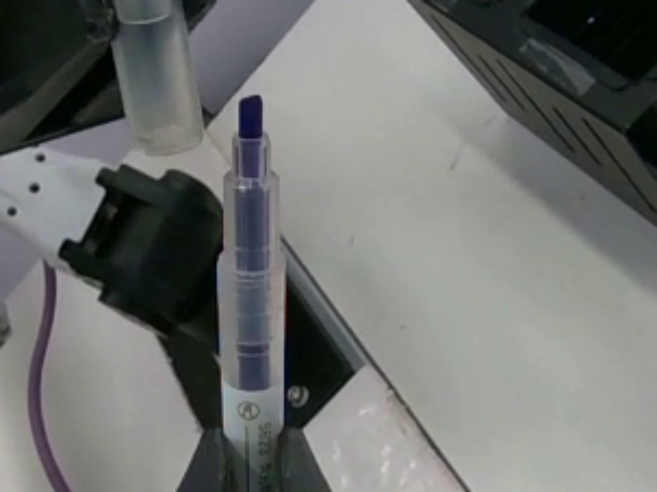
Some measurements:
Say which is nearer to the lens: the point at (384,50) or the point at (161,33).
I'd say the point at (161,33).
Depth to the point at (272,57), please.
Somewhere near 74.3 cm.
What depth does the camera see the point at (40,48) at?
That's 12.4 cm.
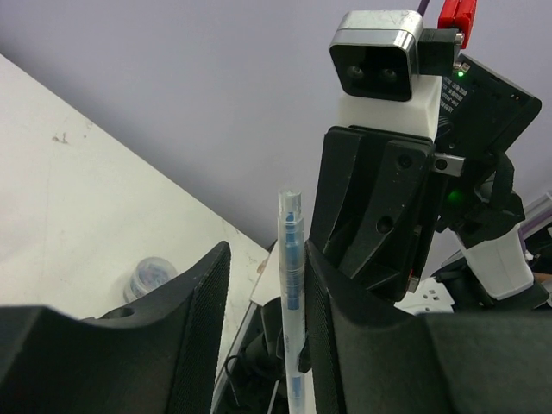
Say which is nearer to the lens: the point at (271,378) or the point at (161,209).
I'd say the point at (271,378).
Depth to the point at (504,288), please.
Somewhere near 39.1 cm.
What depth does the camera see the point at (524,207) at?
That's 59.3 cm.
